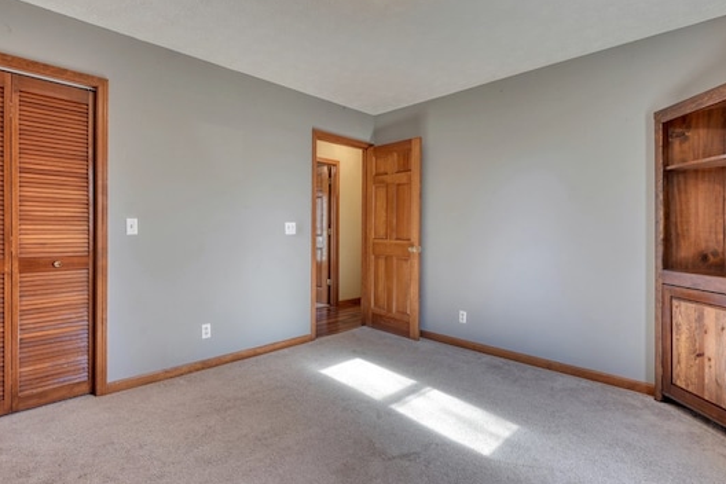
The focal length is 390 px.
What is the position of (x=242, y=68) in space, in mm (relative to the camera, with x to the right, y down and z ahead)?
(-986, -1429, 3160)

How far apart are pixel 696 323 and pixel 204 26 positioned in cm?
352

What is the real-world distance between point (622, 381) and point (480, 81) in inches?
103

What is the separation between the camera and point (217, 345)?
3216 mm

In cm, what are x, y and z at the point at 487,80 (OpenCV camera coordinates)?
(110, -142, 340)

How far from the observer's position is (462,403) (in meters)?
2.55

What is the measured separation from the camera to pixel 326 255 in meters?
5.78

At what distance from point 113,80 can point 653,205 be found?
3745mm

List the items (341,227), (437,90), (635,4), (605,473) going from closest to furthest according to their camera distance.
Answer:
(605,473)
(635,4)
(437,90)
(341,227)

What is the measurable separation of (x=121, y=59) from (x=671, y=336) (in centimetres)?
402

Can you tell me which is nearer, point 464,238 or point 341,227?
point 464,238

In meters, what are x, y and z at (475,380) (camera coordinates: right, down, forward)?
(0.83, 1.02, 2.93)

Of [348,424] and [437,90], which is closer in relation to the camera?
[348,424]

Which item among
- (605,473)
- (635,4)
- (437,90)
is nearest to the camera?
(605,473)

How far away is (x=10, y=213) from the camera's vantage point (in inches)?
90.8

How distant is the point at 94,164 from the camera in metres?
2.58

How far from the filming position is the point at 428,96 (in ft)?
12.5

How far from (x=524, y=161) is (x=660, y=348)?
5.40 ft

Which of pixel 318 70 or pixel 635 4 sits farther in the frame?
pixel 318 70

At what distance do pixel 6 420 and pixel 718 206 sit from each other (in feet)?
14.5

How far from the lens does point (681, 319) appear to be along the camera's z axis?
240 cm

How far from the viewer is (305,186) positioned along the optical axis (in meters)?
3.82

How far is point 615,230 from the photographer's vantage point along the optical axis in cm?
281
